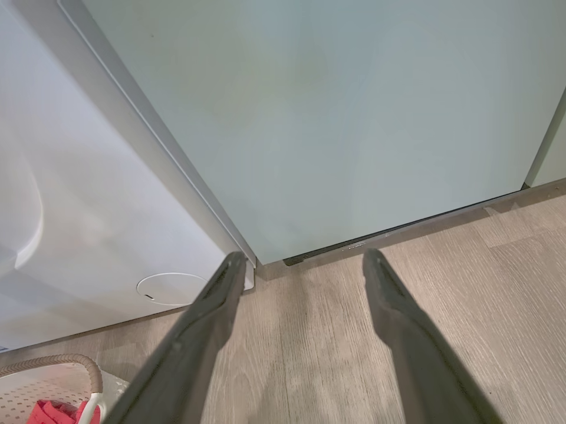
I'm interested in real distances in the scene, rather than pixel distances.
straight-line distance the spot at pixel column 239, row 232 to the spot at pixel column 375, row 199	0.187 m
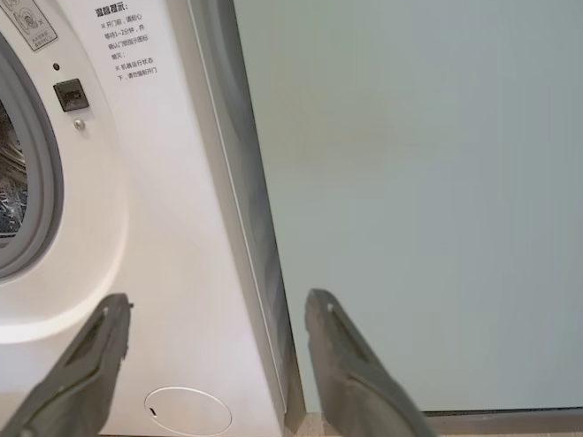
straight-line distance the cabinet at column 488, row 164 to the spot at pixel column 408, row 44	0.108 m
